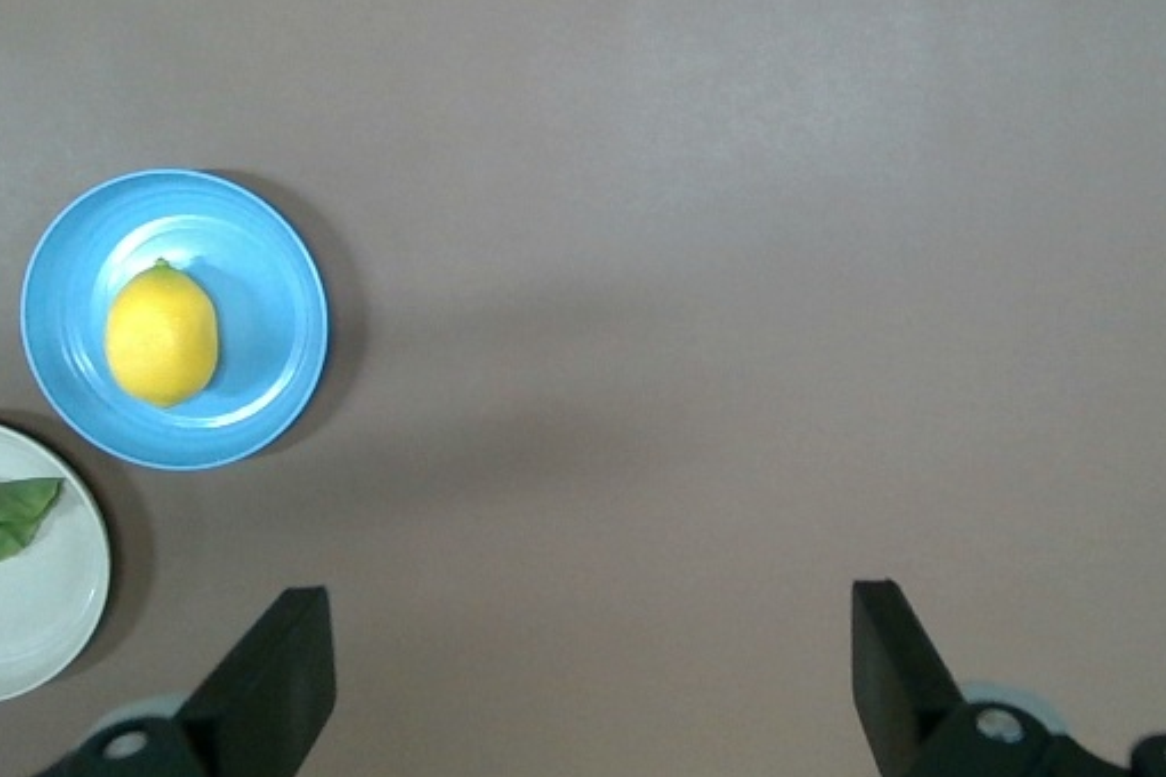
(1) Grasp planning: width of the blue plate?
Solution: 19.8cm
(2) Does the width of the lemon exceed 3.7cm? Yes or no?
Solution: yes
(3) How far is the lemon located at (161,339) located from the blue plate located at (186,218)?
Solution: 9.0cm
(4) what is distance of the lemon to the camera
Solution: 53.7cm
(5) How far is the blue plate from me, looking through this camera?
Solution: 58.4cm
